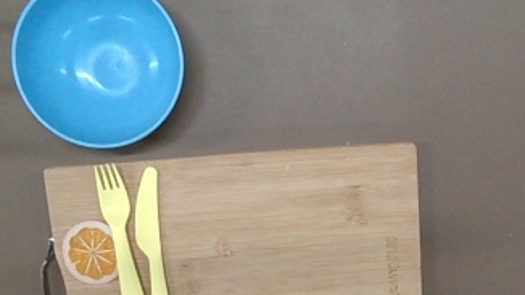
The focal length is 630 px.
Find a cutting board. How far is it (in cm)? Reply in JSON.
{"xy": [276, 279], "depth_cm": 57.2}
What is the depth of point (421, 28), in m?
0.548
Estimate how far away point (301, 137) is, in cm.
56.1
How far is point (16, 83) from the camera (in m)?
0.495
